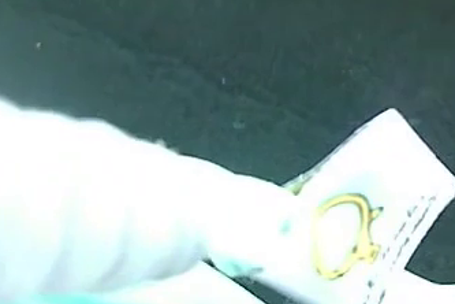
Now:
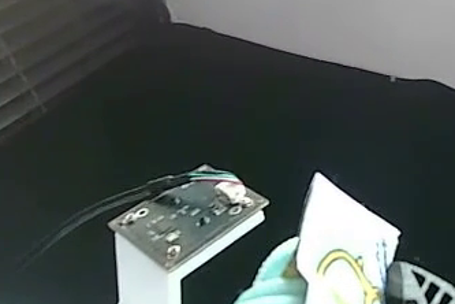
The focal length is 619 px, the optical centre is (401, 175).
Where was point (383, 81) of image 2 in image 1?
out of view
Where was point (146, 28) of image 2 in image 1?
out of view
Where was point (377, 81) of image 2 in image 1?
out of view
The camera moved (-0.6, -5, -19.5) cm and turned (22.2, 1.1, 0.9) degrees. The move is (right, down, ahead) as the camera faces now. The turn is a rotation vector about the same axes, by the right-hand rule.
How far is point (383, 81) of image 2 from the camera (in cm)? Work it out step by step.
Same point in image 1: out of view, so can't triangulate
Depth by eye ~ 74.8 cm
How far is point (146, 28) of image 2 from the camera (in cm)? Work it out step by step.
Same point in image 1: out of view, so can't triangulate
Depth by eye ~ 92.2 cm
